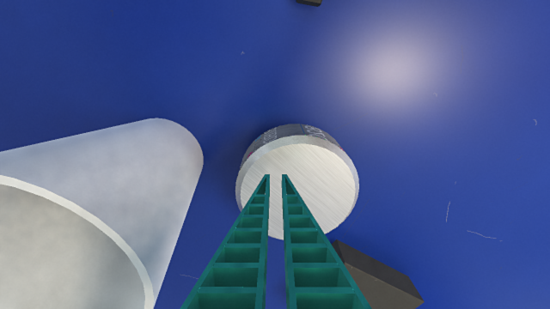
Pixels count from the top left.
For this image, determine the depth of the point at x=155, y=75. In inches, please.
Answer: It's 5.8 in away.
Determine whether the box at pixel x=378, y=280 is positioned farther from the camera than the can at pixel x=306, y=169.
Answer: yes
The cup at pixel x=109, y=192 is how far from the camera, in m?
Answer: Roughly 0.073 m.
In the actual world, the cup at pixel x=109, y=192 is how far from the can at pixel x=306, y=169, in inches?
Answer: 3.9 in or so.
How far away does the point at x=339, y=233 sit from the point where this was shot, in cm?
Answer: Looks like 20.5 cm.
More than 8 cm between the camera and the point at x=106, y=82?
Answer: yes
